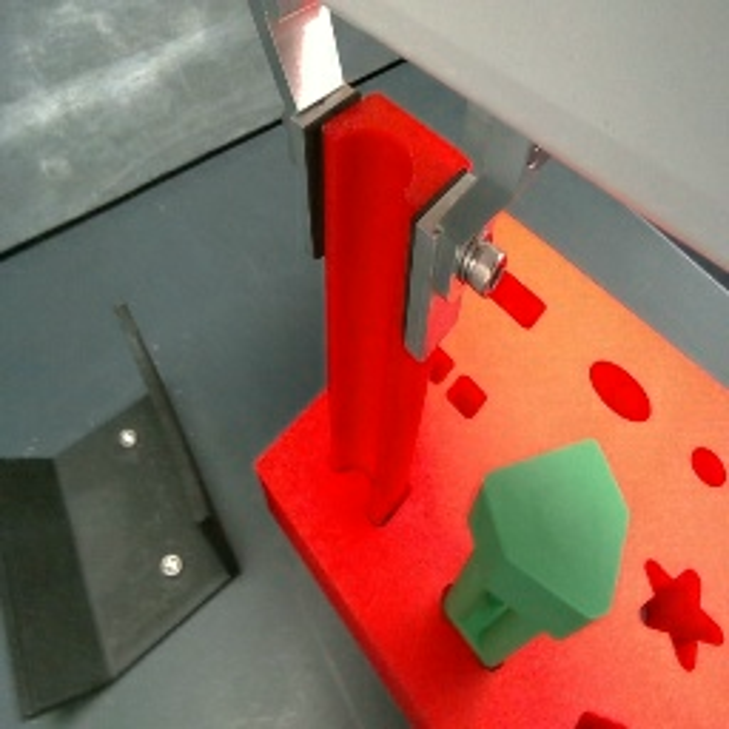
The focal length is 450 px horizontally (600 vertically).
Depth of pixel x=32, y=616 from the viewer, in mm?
228 mm.
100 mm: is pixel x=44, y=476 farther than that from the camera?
Yes.
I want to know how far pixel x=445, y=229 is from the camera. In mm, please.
111 mm.
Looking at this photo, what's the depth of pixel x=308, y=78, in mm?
135 mm.
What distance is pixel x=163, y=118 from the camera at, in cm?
40.9 cm.
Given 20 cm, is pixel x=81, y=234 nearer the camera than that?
No.
